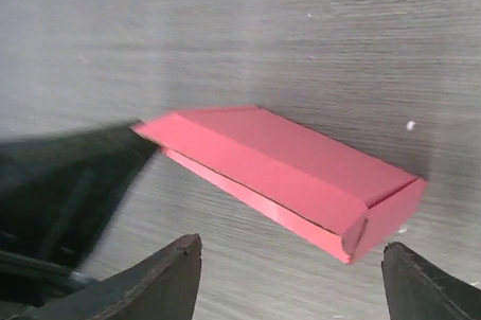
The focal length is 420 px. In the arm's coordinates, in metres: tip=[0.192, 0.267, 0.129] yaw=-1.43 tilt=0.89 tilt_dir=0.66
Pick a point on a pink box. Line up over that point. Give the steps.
Pink box: at (328, 192)
Where the gripper would land: (326, 235)
Gap right in the picture ≈ -0.007 m
Gap up in the picture ≈ 0.016 m
Picture right, in the arm's axes = (cos(yaw), sin(yaw)) = (cos(-1.43), sin(-1.43)) = (0.140, -0.990)
Picture up, in the arm's axes = (-sin(yaw), cos(yaw)) = (0.990, 0.140)
Move = gap right · picture right + gap up · picture up = -0.007 · (0.140, -0.990) + 0.016 · (0.990, 0.140) = (0.015, 0.009) m
Goal = tip + move = (0.192, 0.267) + (0.015, 0.009) = (0.207, 0.276) m
Length of the move = √(0.015² + 0.009²) = 0.017 m
Lined up to begin with (within 0.02 m)? 0.017 < 0.02, so yes
